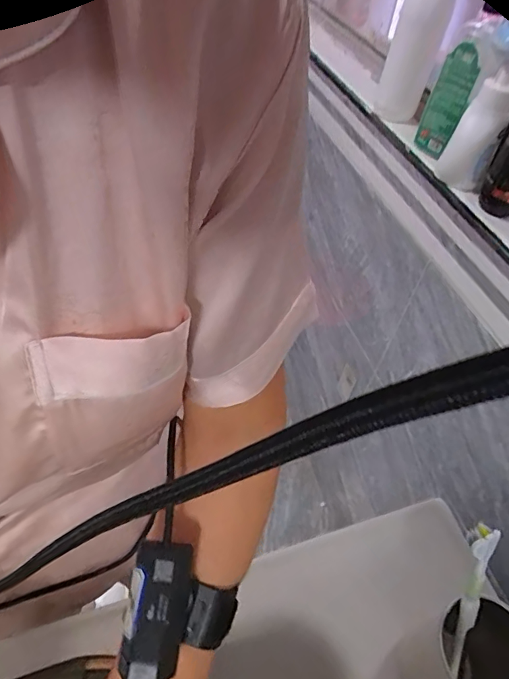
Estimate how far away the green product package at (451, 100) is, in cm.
67.8
